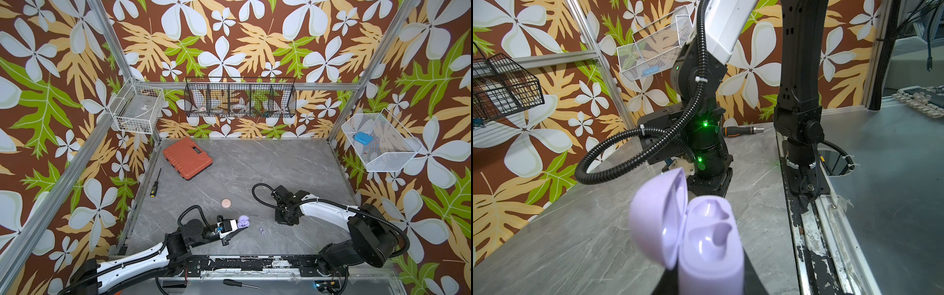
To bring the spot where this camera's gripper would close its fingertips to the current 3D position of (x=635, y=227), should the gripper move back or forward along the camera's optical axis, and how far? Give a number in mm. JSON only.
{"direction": "back", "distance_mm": 38}

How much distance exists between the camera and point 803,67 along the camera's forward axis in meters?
0.271

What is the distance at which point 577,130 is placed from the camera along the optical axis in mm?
667

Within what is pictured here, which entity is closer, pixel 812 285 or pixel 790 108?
pixel 812 285

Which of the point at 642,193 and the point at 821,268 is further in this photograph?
the point at 821,268

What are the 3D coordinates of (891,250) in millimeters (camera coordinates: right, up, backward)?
(261, -138, -234)

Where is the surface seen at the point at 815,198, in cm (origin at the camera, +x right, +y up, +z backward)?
(20.5, -9.3, -31.4)

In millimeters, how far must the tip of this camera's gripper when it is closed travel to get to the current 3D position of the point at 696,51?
191

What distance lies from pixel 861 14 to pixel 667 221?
2.304ft

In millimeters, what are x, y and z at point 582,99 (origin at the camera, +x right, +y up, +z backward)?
(-524, 185, -692)

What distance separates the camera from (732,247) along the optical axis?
6.0 centimetres

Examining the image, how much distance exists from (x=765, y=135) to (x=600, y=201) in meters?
0.558

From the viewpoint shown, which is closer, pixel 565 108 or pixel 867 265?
pixel 867 265

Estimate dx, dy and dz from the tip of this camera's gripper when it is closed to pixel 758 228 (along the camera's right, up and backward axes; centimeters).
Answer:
(9.5, -9.3, -21.4)

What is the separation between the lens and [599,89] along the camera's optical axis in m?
0.767

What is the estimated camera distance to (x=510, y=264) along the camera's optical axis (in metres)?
0.376

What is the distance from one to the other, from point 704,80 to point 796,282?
0.937ft

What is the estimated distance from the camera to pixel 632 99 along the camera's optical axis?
83.7 centimetres

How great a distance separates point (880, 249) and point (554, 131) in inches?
35.23

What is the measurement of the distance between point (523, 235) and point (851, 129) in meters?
0.951

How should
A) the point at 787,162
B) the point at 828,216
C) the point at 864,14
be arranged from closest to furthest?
the point at 828,216 < the point at 787,162 < the point at 864,14

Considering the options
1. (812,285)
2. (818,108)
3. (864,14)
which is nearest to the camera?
(812,285)

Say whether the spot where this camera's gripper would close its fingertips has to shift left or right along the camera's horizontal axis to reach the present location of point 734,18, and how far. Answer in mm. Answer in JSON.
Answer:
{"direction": "right", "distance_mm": 33}

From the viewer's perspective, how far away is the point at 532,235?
43.9 cm

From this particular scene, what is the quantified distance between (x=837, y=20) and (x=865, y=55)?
13.5 cm

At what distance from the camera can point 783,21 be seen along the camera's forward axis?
270 millimetres

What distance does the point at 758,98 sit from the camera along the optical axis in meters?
0.656
